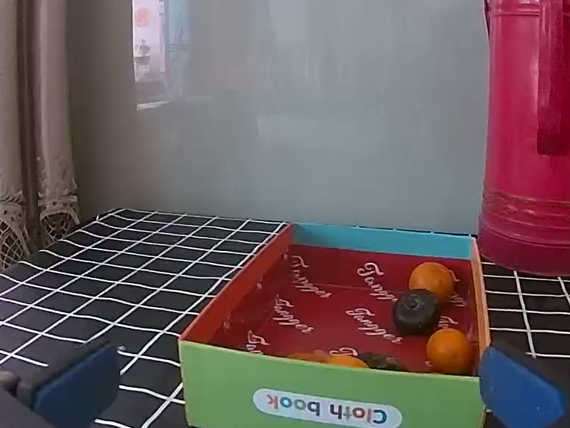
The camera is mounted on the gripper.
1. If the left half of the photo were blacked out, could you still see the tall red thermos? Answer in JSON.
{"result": "yes"}
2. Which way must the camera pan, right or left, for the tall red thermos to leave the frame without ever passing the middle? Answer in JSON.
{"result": "left"}
